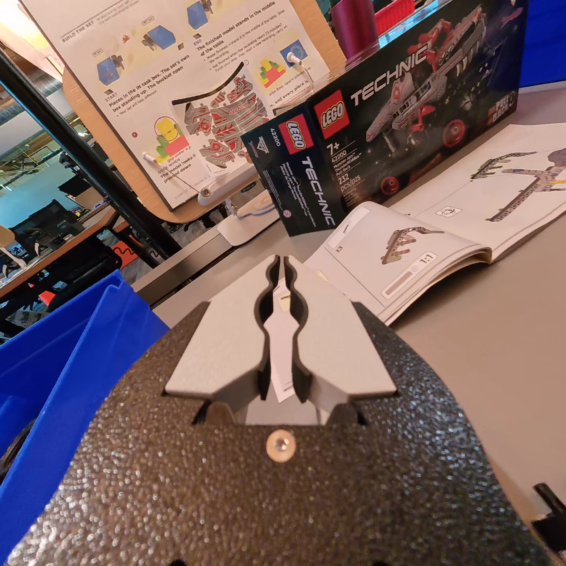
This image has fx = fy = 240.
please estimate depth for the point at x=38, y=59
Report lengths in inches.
150.5 inches
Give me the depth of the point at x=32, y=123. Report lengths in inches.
183.5 inches
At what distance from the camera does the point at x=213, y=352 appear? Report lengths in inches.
3.0 inches
